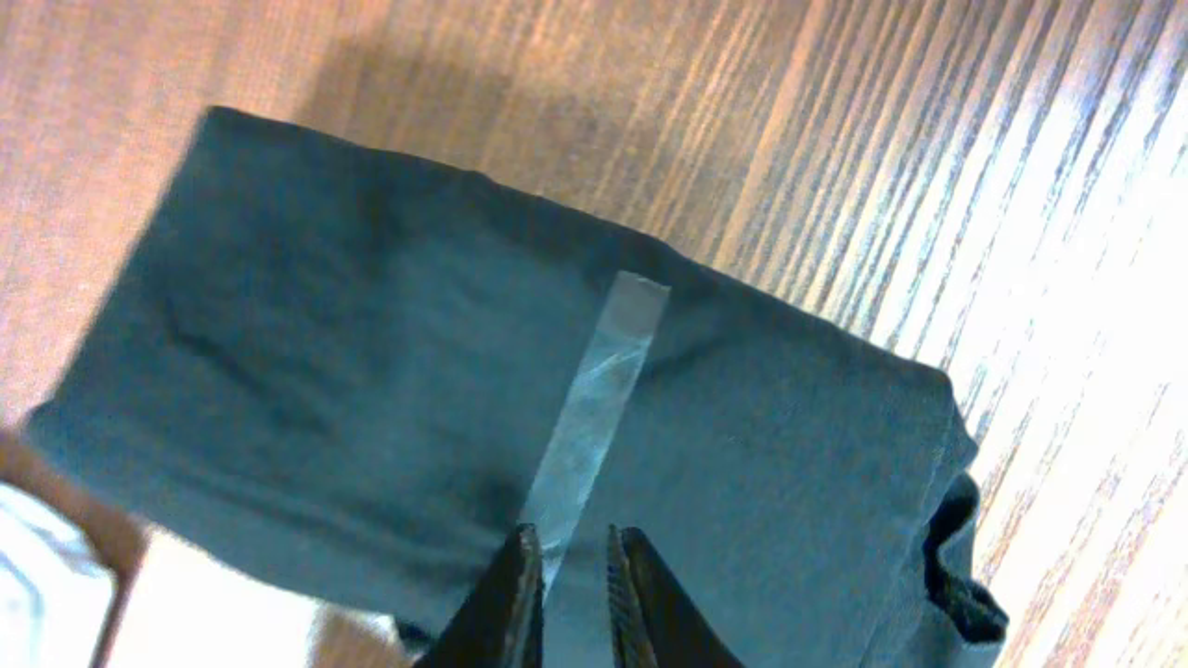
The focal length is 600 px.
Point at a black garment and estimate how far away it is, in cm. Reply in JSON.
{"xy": [307, 399], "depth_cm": 13.3}
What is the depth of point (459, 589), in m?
0.134
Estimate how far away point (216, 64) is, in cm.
19.4
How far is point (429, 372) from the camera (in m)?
0.134
